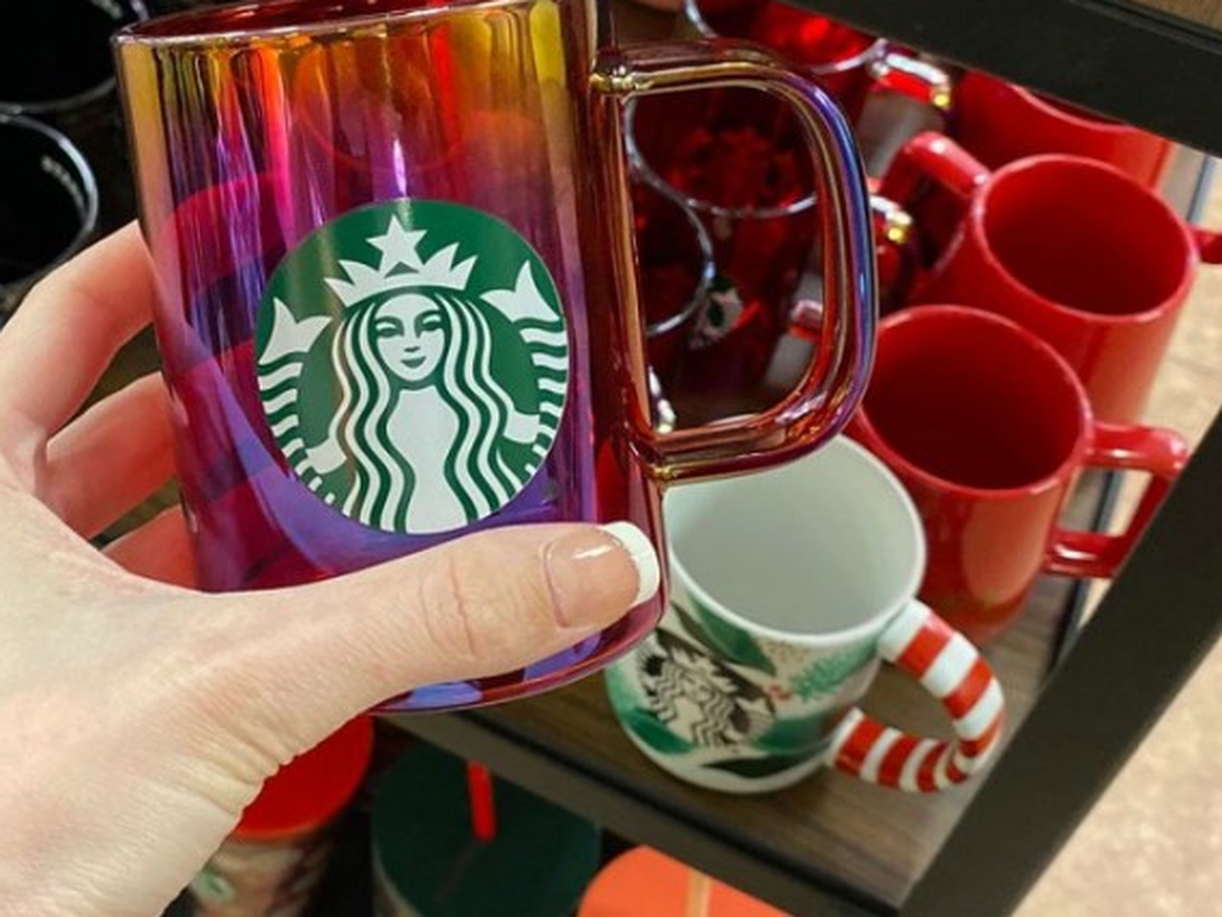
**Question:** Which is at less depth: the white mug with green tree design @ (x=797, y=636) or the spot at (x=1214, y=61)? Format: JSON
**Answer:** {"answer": "spot at (x=1214, y=61)"}

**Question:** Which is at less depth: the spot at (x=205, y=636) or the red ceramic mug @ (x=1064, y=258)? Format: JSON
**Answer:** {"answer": "spot at (x=205, y=636)"}

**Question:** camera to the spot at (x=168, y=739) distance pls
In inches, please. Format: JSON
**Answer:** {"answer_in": 25.3}

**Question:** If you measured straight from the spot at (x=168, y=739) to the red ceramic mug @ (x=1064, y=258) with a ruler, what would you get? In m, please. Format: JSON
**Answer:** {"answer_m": 0.380}

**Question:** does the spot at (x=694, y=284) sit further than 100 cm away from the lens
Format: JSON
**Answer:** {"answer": false}

